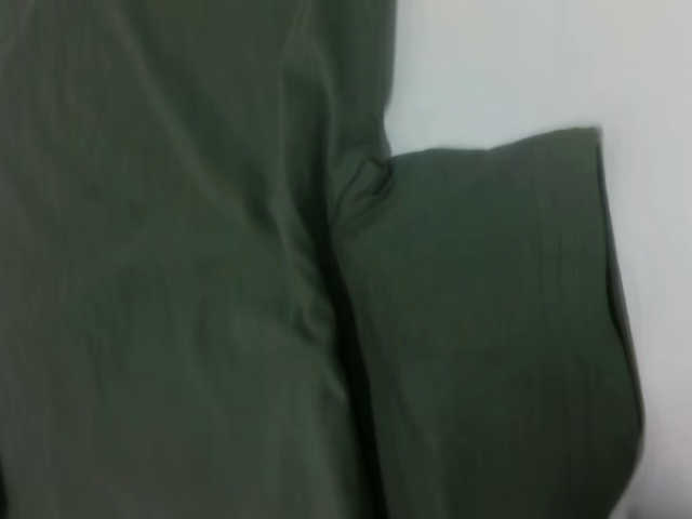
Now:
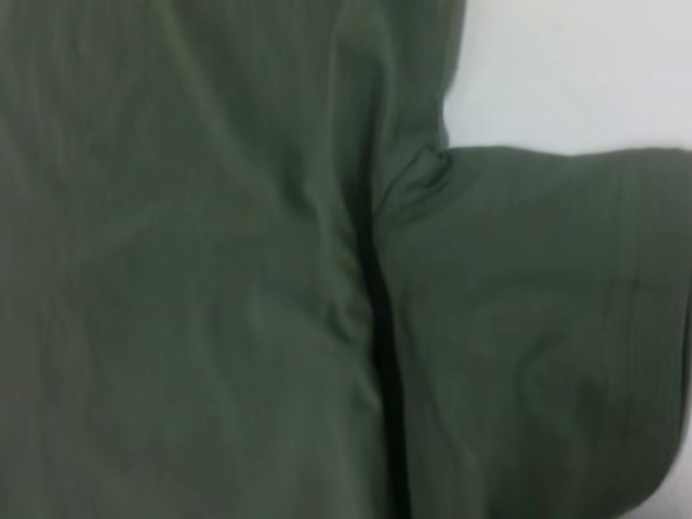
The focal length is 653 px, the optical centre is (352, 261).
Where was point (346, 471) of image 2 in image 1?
[322, 462]
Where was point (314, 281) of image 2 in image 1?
[281, 291]
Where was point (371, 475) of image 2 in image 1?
[343, 462]
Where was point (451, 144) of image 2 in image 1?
[393, 152]
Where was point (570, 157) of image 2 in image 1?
[490, 153]
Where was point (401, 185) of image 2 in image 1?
[349, 194]
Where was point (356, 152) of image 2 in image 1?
[308, 170]
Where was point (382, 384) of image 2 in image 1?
[347, 378]
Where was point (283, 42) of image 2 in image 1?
[241, 79]
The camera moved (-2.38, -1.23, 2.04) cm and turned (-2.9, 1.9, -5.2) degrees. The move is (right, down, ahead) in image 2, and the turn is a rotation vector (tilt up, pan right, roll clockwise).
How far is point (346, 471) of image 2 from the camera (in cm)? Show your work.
Same point in image 1: (322, 462)
Lens distortion: small
With the camera's turn undone = (322, 462) rotated by (2.9, -1.9, 5.2) degrees = (284, 422)
Parallax in x = 284 - 346 = -62 px
Pixels from centre = 284 - 352 = -68 px
Depth = (focal length · move right - pixels from centre · move ahead) / parallax = (653 · (-2.38) - (-68) · 2.04) / (-62) = (-1554.14 - (-138.72)) / (-62) = -1415.42 / (-62) = 22.8 cm
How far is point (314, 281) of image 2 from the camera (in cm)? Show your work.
Same point in image 1: (281, 291)
Lens distortion: small
With the camera's turn undone = (281, 291) rotated by (2.9, -1.9, 5.2) degrees = (258, 250)
Parallax in x = 258 - 314 = -56 px
Pixels from centre = 258 - 352 = -94 px
Depth = (focal length · move right - pixels from centre · move ahead) / parallax = (653 · (-2.38) - (-94) · 2.04) / (-56) = (-1554.14 - (-191.76)) / (-56) = -1362.38 / (-56) = 24.3 cm
